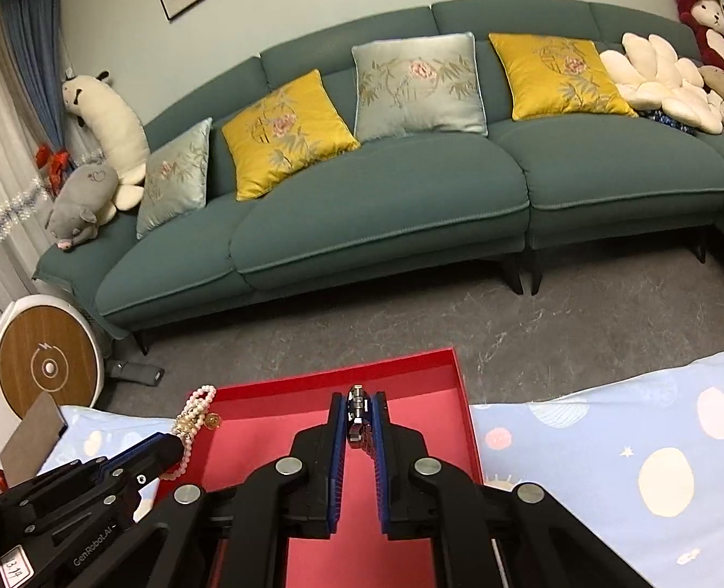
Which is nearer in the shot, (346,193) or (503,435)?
(503,435)

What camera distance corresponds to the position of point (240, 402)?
0.274 meters

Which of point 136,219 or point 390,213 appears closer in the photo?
point 390,213

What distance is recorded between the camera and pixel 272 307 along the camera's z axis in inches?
45.81

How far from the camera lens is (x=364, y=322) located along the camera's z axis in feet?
3.149

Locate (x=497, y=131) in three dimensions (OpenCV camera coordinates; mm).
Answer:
(379, -462, 804)

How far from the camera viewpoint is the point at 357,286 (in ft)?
3.638

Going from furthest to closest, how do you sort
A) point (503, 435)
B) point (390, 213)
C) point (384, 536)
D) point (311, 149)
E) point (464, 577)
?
1. point (311, 149)
2. point (390, 213)
3. point (503, 435)
4. point (384, 536)
5. point (464, 577)

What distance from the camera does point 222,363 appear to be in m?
1.013

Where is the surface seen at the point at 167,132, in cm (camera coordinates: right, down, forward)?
(-91.8, -78.6, 125.4)

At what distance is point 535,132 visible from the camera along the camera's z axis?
696mm

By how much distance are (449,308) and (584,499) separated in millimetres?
759

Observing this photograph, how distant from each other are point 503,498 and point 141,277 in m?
1.098

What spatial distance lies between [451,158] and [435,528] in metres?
0.770

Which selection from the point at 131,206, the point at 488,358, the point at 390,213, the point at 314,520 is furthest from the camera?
the point at 131,206

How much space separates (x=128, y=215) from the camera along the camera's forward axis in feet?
3.834

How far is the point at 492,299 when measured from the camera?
2.854 feet

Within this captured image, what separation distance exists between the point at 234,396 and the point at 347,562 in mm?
168

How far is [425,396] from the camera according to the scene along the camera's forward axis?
0.255 meters

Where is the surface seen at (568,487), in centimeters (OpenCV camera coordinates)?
(13.6, 12.4, 15.9)

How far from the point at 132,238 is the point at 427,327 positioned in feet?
4.029

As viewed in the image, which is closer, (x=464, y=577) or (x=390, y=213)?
(x=464, y=577)

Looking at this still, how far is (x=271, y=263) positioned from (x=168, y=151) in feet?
2.793
